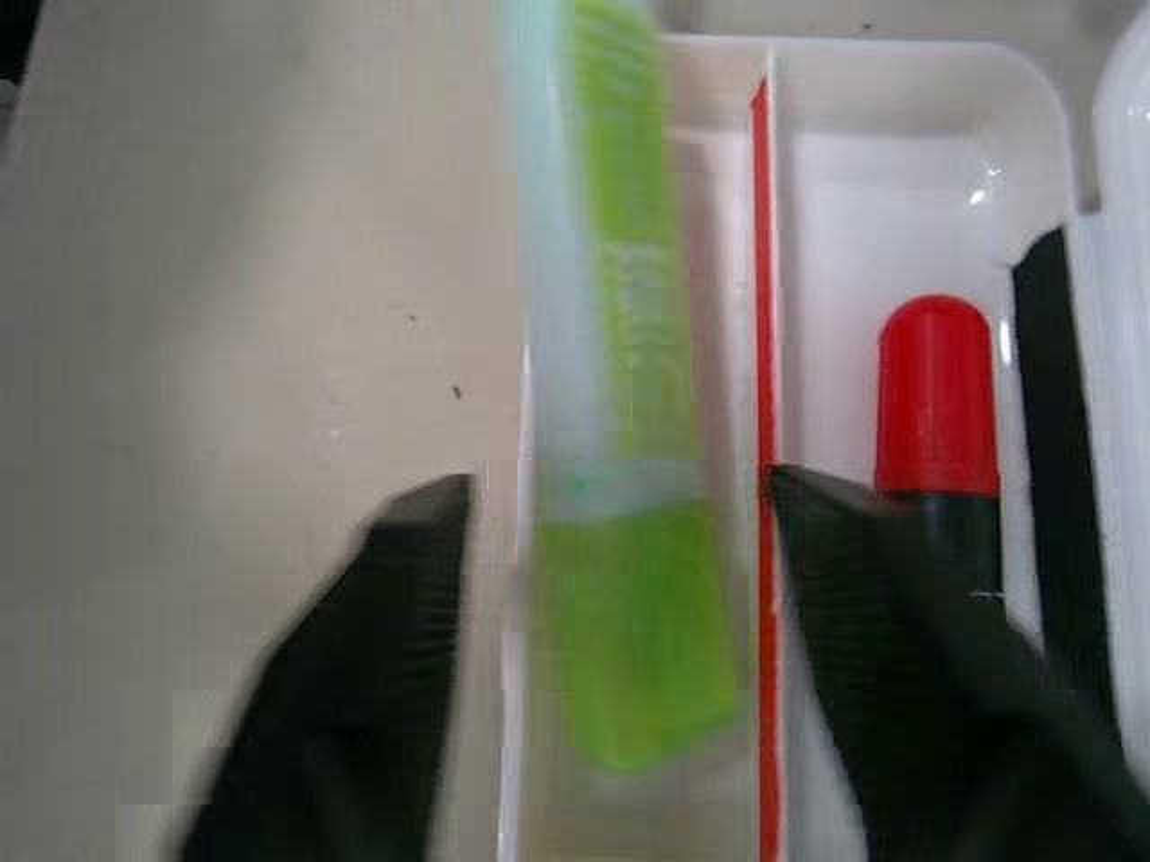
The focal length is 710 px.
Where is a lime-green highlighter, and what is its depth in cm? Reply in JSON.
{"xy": [629, 573], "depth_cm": 10.1}
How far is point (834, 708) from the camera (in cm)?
8.5
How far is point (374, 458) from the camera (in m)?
0.128
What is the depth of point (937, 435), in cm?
11.4
